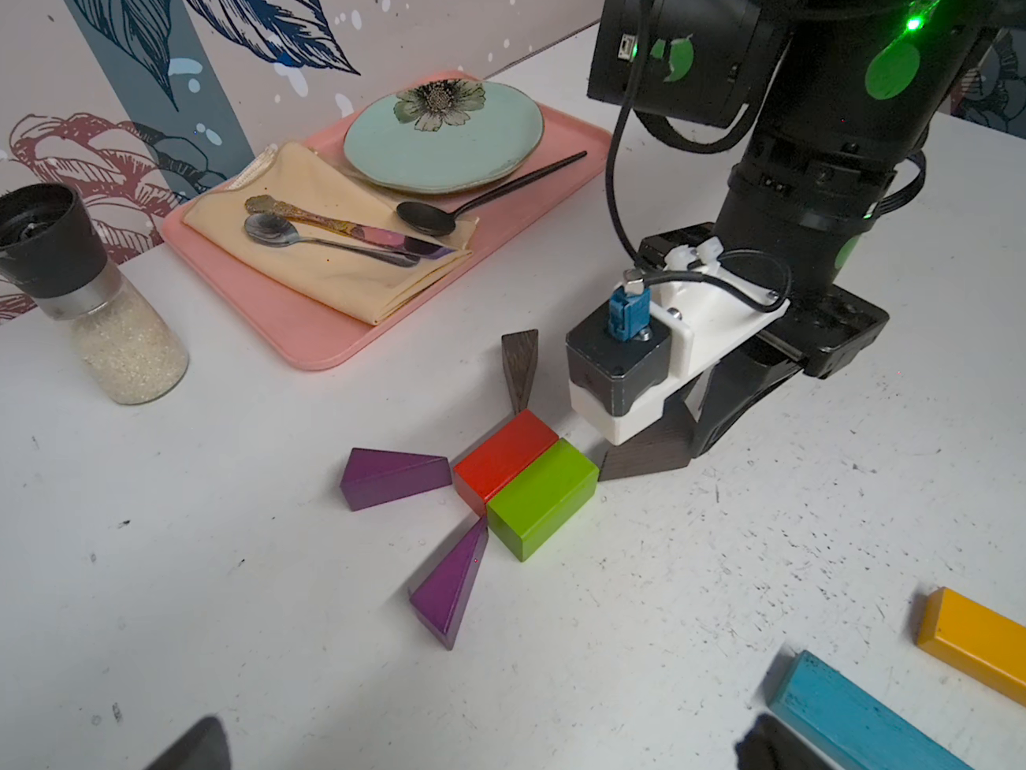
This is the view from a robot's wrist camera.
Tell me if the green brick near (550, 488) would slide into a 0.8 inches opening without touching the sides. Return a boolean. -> False
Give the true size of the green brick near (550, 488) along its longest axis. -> 2.6 inches.
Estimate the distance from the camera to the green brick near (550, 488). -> 11.6 inches.
